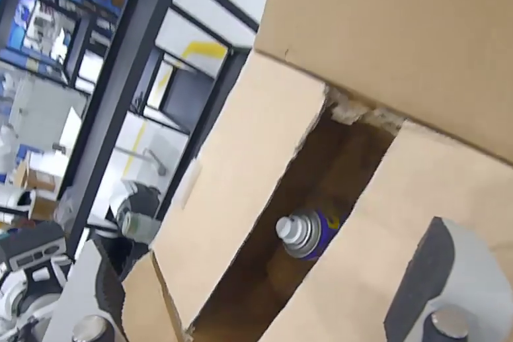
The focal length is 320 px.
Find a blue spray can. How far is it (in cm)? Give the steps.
Position in the image: (305, 231)
Edges: (289, 254), (319, 209)
Size in the image = sqrt((319 - 289)^2 + (254 - 209)^2) = 54 px
Physical size ≈ 4.5 cm
Distance from the camera = focal length * physical size / size in the image = 320 * 4.5 / 54 = 26.7 cm
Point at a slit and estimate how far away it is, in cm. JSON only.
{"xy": [272, 289], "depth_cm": 39.6}
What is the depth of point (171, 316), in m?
0.28
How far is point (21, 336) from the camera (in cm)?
35.1
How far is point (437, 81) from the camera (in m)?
0.14
